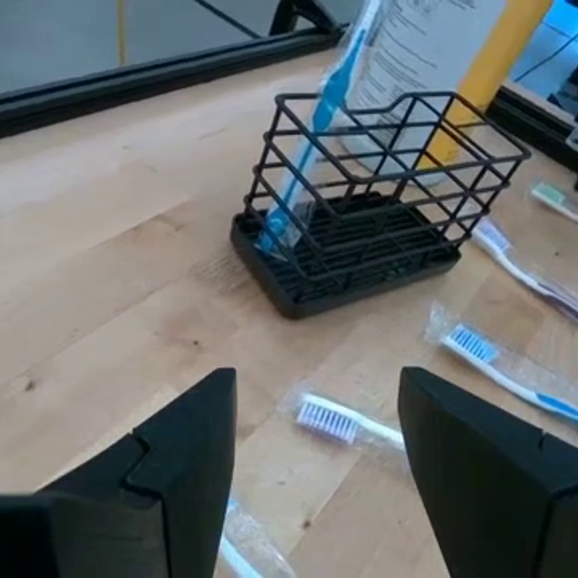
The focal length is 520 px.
Relative to the gripper's fingertips, the wrapped blue toothbrush seen at [328, 105] is positioned 2.1cm right, 5.6cm up and 19.8cm forward.
